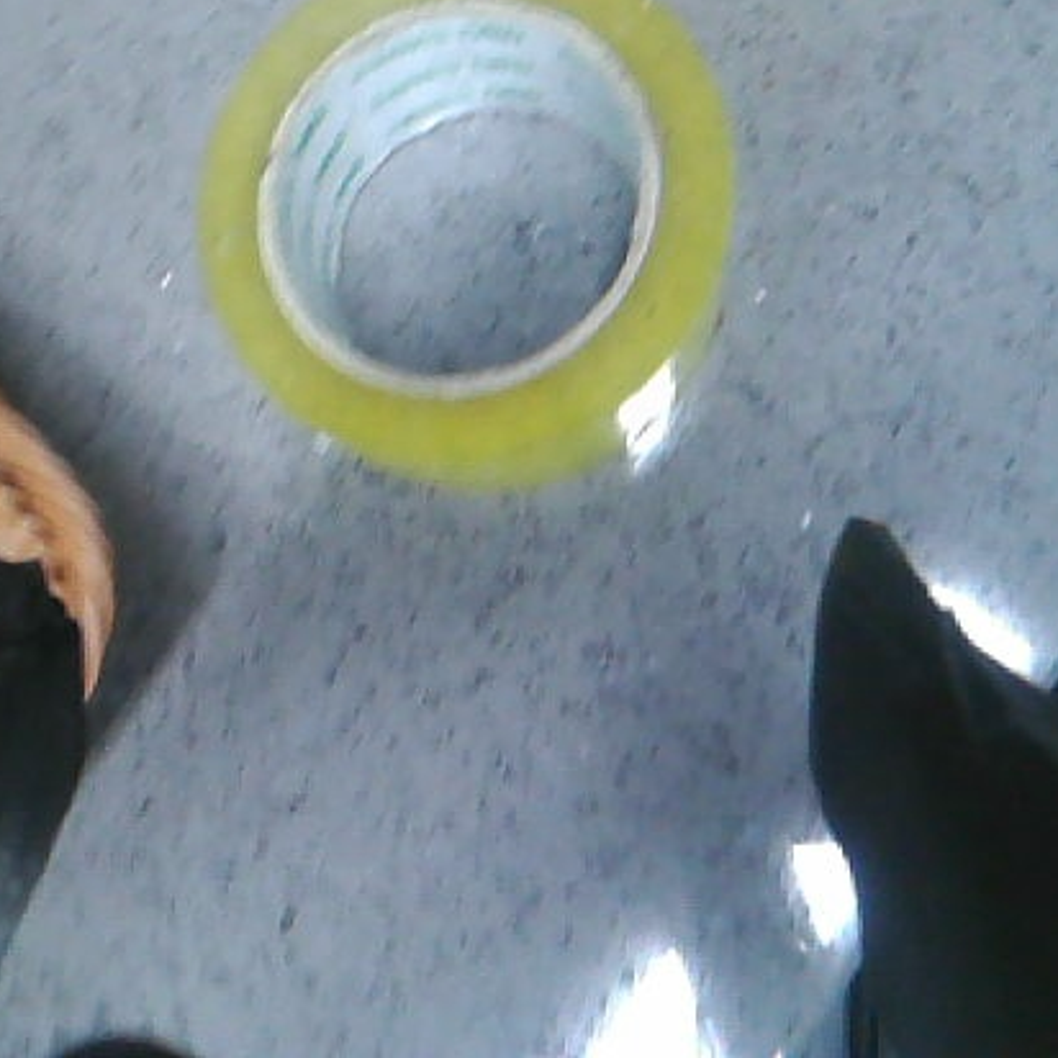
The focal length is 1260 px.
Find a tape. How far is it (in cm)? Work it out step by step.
Location: (437, 32)
Edge pixels: (201, 213), (730, 213)
Size in the image = 730 − 201 = 529 px
Actual size ≈ 10.8 cm
Depth = focal length × actual size / size in the image = 1260 × 10.8 / 529 = 25.7 cm
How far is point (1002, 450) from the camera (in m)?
0.271
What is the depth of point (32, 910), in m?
0.288
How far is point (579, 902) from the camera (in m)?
0.268
